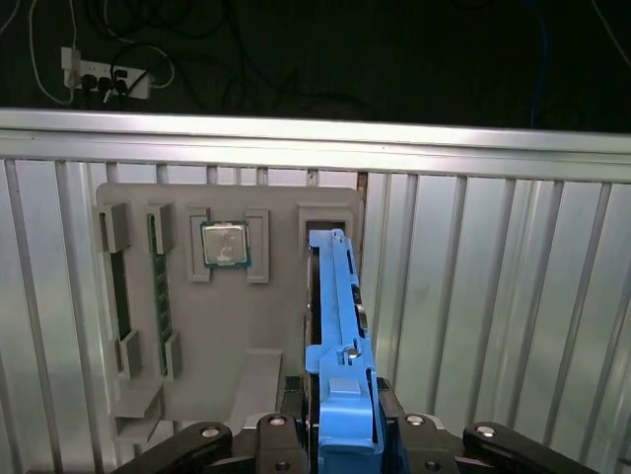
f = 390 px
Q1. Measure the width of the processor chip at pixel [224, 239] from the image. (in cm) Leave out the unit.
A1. 3.5

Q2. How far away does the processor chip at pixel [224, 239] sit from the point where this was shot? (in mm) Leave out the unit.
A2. 301

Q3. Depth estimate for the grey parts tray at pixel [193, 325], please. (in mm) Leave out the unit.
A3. 334

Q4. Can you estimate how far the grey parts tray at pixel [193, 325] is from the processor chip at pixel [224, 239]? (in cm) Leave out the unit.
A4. 8.7

